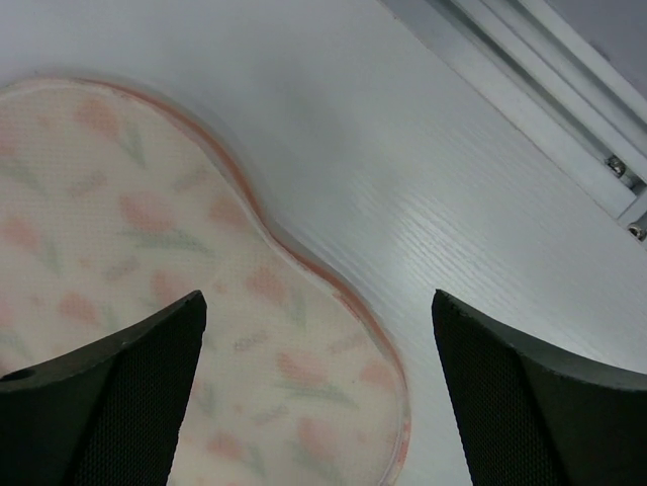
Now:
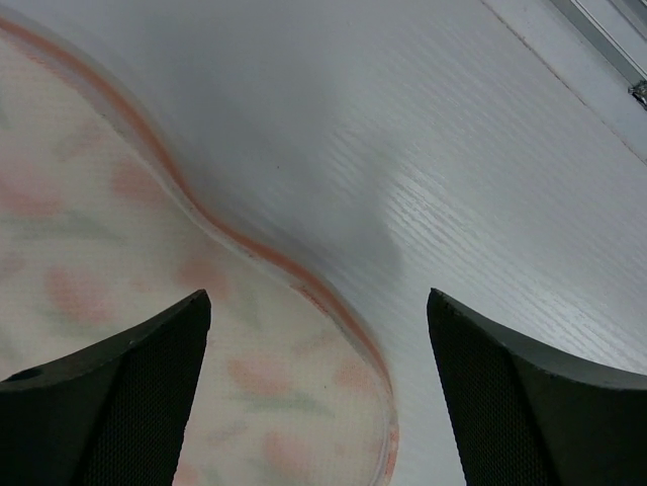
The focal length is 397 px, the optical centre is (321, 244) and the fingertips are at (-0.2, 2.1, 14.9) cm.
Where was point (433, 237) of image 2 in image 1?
[443, 266]
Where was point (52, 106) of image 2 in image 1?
[178, 156]
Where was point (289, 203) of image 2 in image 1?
[334, 230]
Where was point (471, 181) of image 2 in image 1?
[474, 224]
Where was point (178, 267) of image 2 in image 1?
[248, 275]
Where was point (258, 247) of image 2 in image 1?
[310, 263]
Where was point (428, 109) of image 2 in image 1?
[441, 169]
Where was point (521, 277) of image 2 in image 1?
[514, 303]
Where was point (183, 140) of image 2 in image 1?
[264, 182]
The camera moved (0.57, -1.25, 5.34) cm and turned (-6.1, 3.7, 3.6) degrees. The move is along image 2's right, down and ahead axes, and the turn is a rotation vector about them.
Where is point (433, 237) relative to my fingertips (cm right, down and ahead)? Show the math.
Match in image 1: (443, 266)
Lens distortion: small
Without the rotation = (443, 266) rotated by (6.1, -3.7, -3.6) degrees = (415, 217)
Disparity in y = 217 - 237 = -20 px
Pixels from centre = 217 - 244 = -27 px
Depth = (focal length · move down - pixels from centre · move ahead) / disparity = (397 · (-1.25) - (-27) · 5.34) / (-20) = (-496.25 - (-144.18)) / (-20) = -352.07 / (-20) = 17.6 cm
Right of the camera = (x - centre x) · depth / focal length = (433 - 321) · 17.6 / 397 = 5.0 cm
Down from the camera = (y - centre y) · depth / focal length = (237 - 244) · 17.6 / 397 = -0.3 cm
Offset = (right, down, depth) - fingertips = (5.0, -0.3, 17.6) - (-0.2, 2.1, 14.9) = (5.2, -2.4, 2.7) cm
Would the fingertips close on that exact spot? no
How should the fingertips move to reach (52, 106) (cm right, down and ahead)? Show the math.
Match in image 1: (178, 156)
Lens distortion: small
Without the rotation = (178, 156) rotated by (6.1, -3.7, -3.6) degrees = (137, 118)
Disparity in x = 137 - 52 = 85 px
Pixels from centre = 137 - 321 = -184 px
Depth = (focal length · move right - pixels from centre · move ahead) / disparity = (397 · 0.57 - (-184) · 5.34) / 85 = (226.29 - (-982.56)) / 85 = 1208.85 / 85 = 14.2 cm
Right of the camera ≈ -9.8 cm
Down from the camera ≈ -5.0 cm
Offset = (right, down, depth) - fingertips = (-9.8, -5.0, 14.2) - (-0.2, 2.1, 14.9) = (-9.6, -7.1, -0.7) cm
Would the fingertips close on that exact spot? no
